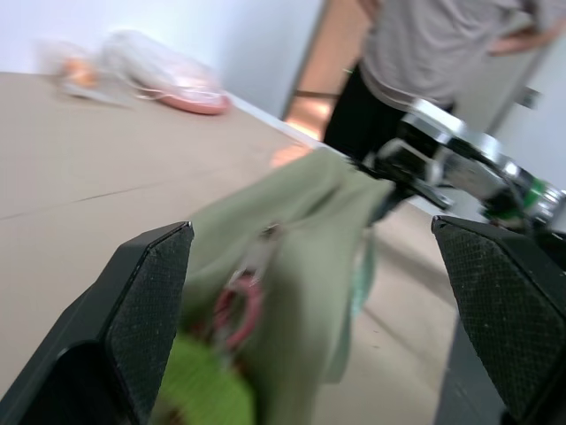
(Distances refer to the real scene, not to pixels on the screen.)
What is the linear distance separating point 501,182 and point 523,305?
0.304 metres

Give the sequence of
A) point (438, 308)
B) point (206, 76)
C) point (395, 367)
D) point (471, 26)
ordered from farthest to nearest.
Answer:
point (471, 26) → point (206, 76) → point (438, 308) → point (395, 367)

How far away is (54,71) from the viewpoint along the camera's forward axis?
60.3cm

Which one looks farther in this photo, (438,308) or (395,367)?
(438,308)

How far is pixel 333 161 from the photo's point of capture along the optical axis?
0.827 feet

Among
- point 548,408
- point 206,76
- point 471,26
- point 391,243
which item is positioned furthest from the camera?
point 471,26

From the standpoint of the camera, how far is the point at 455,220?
0.318ft

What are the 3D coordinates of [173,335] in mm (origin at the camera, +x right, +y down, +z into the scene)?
(-27, 30, 85)

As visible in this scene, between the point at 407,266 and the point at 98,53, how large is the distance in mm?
670

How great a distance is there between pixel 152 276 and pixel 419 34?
44.61 inches

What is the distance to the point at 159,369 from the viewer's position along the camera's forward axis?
75mm

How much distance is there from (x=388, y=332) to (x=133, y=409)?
1.061 ft

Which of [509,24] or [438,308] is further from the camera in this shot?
[509,24]

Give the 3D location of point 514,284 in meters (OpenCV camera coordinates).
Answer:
(0.045, 0.014, 0.067)

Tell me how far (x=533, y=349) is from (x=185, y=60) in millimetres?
826

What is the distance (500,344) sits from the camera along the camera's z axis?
0.072 meters

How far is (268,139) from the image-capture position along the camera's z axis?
29.42 inches

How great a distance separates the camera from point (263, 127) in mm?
810

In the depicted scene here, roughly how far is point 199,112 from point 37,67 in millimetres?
282

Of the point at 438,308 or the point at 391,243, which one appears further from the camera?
the point at 391,243

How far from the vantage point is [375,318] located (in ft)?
1.175

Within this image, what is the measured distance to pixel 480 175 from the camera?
0.315 meters

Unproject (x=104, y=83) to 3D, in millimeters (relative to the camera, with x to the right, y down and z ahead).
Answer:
(-333, -237, 633)
